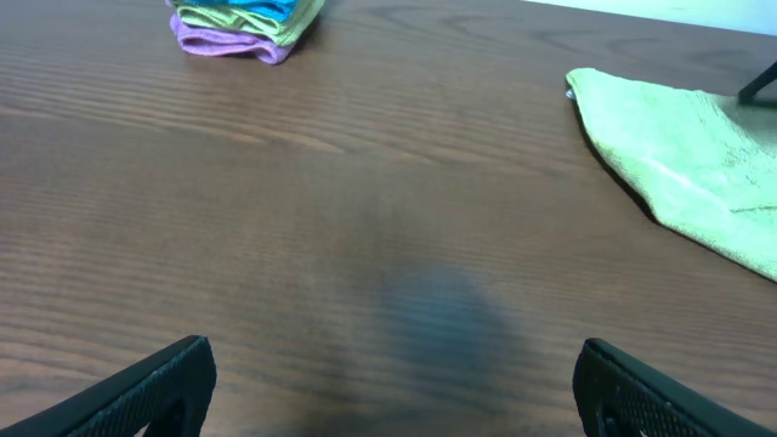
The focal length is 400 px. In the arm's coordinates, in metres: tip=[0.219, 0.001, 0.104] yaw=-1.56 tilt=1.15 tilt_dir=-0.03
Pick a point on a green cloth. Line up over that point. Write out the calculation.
Green cloth: at (216, 17)
Spot straight below the gripper: below the picture
Gap right in the picture ≈ -0.148 m
Gap up in the picture ≈ 0.317 m
Picture right, in the arm's axes = (cos(yaw), sin(yaw)) = (cos(-1.56), sin(-1.56)) = (0.011, -1.000)
Picture up, in the arm's axes = (-sin(yaw), cos(yaw)) = (1.000, 0.011)
Move = gap right × picture right + gap up × picture up = -0.148 × (0.011, -1.000) + 0.317 × (1.000, 0.011) = (0.315, 0.151) m
Target = tip + move = (0.219, 0.001) + (0.315, 0.151) = (0.534, 0.152) m
Distance to move = √(0.315² + 0.151²) = 0.349 m
Lined up before moving (within 0.02 m)? 0.349 ≥ 0.02, so no
